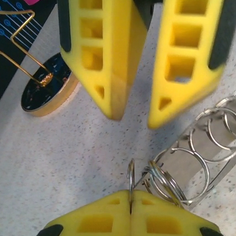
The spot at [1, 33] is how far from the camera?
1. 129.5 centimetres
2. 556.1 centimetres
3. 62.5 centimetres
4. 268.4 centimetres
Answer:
3
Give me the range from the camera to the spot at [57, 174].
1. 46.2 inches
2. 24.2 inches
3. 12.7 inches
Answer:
3
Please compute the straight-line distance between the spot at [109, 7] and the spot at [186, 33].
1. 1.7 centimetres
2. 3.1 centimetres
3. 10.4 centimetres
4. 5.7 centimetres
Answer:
2
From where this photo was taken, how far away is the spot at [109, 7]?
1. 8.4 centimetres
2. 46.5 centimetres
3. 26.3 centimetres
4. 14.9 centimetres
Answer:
1
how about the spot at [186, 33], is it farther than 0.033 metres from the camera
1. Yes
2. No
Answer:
1
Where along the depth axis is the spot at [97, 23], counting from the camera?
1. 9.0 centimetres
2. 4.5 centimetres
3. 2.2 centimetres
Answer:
1
